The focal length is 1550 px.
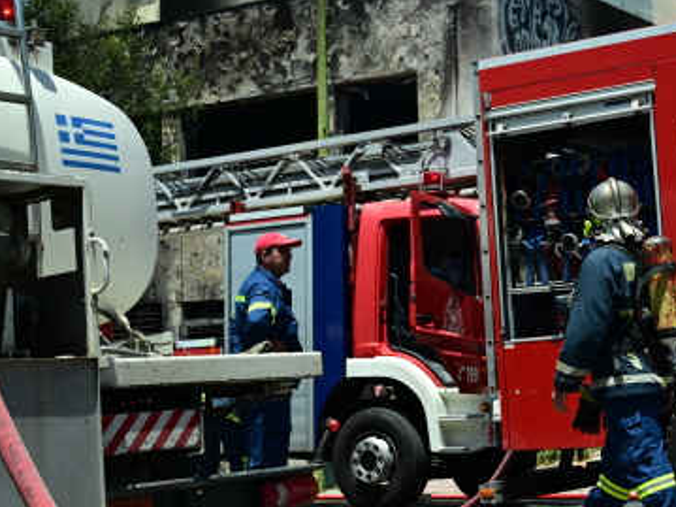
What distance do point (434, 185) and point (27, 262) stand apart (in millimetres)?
7342

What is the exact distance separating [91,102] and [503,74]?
324 centimetres

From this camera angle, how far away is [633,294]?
291 inches

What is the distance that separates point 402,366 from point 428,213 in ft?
4.39

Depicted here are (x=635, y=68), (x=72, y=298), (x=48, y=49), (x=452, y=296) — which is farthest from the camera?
(x=452, y=296)

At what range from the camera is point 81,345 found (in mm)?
5950

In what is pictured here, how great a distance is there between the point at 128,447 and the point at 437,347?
6.28 metres

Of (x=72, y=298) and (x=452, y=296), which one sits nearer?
(x=72, y=298)

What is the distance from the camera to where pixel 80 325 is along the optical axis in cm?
594

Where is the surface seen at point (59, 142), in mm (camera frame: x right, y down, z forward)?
(-1209, -485, 6847)

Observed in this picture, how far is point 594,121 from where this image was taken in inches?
359

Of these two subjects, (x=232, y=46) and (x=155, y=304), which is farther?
(x=232, y=46)

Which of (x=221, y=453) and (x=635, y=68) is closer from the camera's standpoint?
(x=221, y=453)

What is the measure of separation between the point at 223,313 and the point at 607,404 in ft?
25.2

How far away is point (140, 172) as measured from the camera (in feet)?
23.9

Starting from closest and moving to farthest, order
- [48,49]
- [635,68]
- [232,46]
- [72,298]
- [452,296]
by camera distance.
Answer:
1. [72,298]
2. [48,49]
3. [635,68]
4. [452,296]
5. [232,46]

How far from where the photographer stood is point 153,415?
6.21 m

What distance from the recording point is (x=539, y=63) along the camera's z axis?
9377 millimetres

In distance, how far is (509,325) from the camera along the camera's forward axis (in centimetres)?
945

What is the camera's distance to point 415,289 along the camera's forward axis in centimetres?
1226

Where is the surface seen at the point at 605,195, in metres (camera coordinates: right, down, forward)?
(1.34, -0.29, 7.68)

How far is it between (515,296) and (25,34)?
3.88 m

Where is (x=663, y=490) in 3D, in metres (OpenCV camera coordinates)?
(1.52, 1.11, 7.15)
